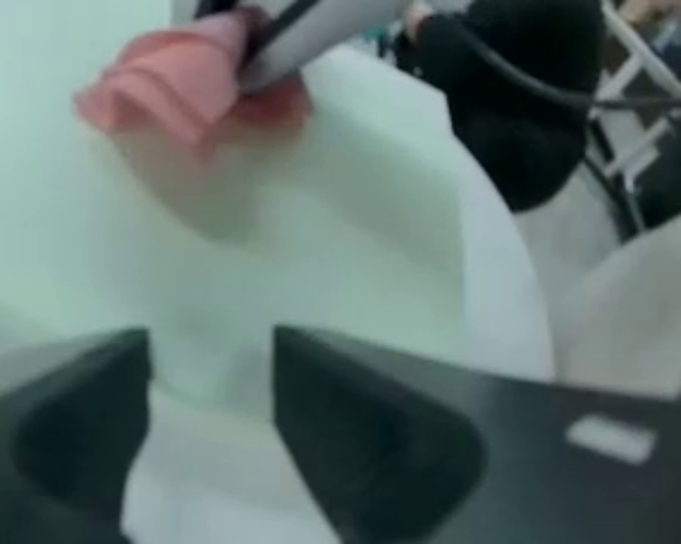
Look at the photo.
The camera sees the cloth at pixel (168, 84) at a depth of 100 millimeters.
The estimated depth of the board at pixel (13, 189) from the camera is 98 millimeters.
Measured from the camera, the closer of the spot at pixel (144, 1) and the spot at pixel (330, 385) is the spot at pixel (330, 385).
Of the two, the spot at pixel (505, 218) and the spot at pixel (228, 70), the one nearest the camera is the spot at pixel (228, 70).
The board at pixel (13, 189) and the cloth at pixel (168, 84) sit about 77 millimeters from each other.
